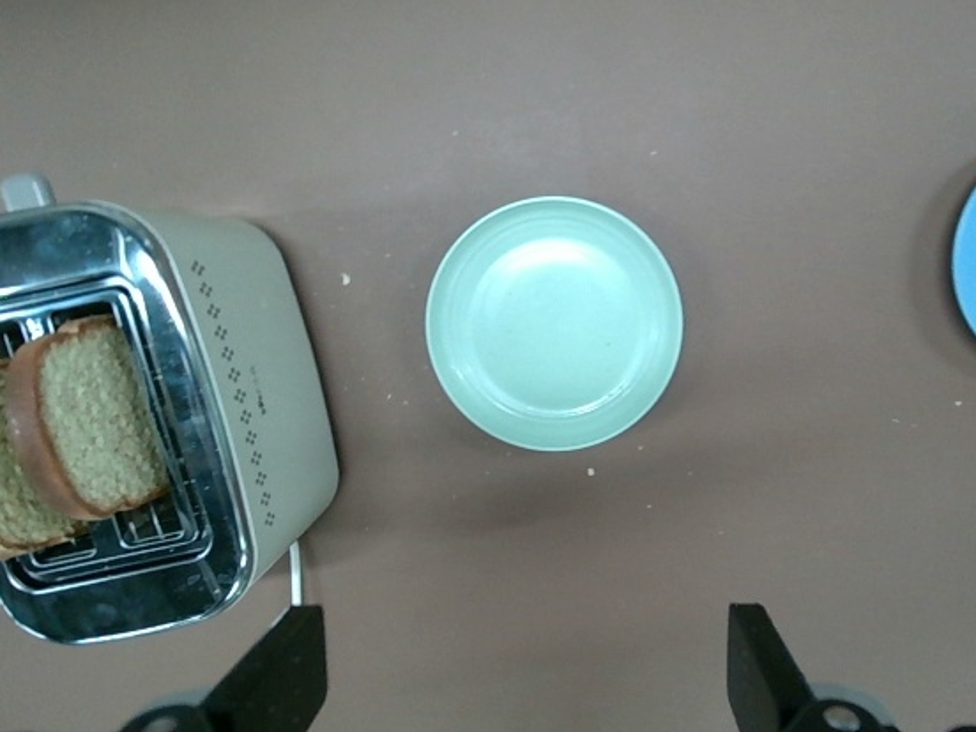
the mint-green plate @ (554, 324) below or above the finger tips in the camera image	above
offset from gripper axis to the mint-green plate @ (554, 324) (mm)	4 left, 56 up
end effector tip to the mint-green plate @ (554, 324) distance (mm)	398
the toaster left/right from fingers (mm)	189 left
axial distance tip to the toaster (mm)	282
